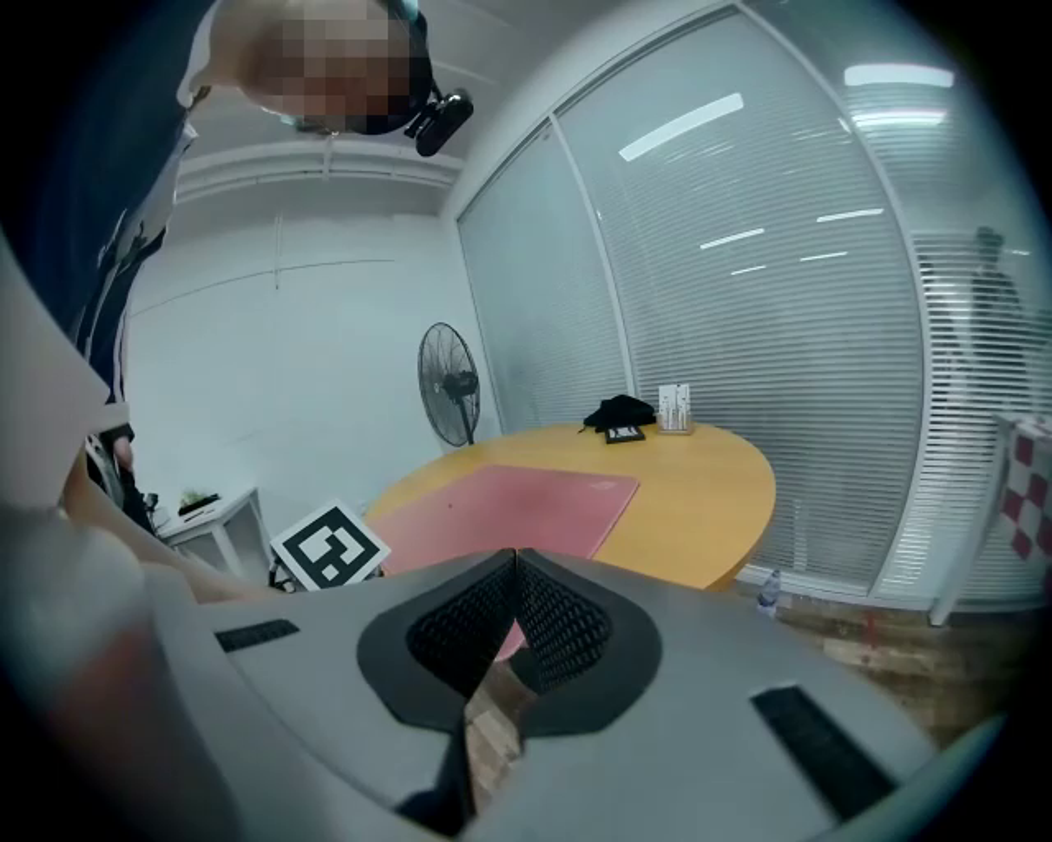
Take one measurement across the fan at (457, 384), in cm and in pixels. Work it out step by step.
Actual span ~ 37.8 cm
Opposite edges: (419, 384), (479, 384)
Apparent span = 479 - 419 = 60 px
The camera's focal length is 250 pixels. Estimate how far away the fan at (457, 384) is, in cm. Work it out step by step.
Depth = focal length * actual span / apparent span = 250 * 37.8 / 60 = 157.5 cm
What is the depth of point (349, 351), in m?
1.296
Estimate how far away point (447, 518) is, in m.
0.443
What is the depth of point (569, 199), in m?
0.907
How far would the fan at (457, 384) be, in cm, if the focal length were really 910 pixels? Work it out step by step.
Depth = focal length * actual span / apparent span = 910 * 37.8 / 60 = 573.3 cm
